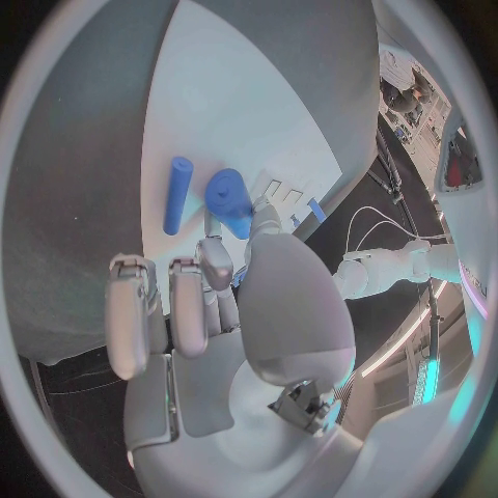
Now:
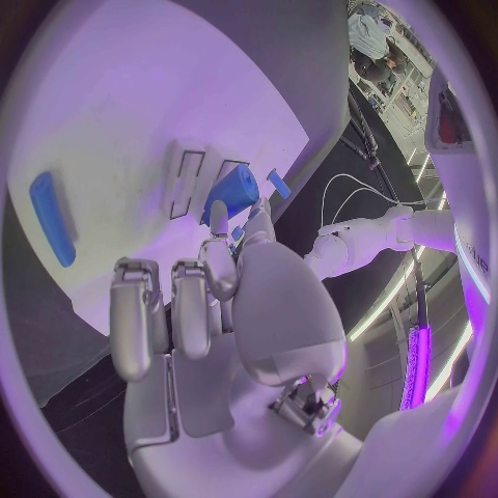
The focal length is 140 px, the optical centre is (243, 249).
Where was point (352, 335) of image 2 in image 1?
[363, 371]
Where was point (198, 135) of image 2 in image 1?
[278, 166]
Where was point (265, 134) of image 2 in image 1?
[313, 170]
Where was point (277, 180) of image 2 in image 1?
[316, 206]
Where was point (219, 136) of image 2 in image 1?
[288, 169]
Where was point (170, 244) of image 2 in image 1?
[232, 241]
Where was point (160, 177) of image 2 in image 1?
[248, 188]
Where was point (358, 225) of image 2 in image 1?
[379, 254]
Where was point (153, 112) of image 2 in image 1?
[261, 146]
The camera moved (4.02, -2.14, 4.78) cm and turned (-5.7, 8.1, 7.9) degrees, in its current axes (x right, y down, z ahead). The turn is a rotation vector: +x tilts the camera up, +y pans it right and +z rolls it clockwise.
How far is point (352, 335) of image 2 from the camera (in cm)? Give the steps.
Match in image 1: (363, 371)
Lens distortion: too large to triangulate
Depth by eye ≈ 166.3 cm
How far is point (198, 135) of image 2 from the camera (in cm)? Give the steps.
Match in image 1: (278, 166)
Lens distortion: too large to triangulate
Depth by eye ≈ 8.7 cm
